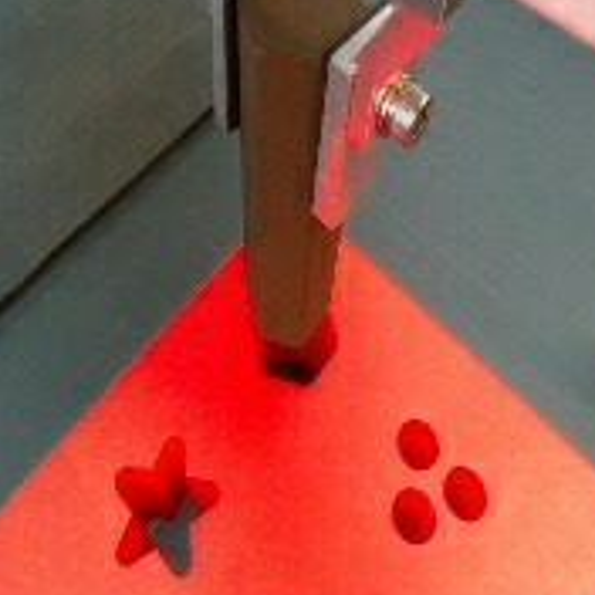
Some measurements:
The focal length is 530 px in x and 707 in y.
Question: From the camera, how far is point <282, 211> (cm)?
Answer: About 14.6 cm

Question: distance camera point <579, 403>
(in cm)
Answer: About 26.5 cm

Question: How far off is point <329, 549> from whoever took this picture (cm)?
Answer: About 18.4 cm

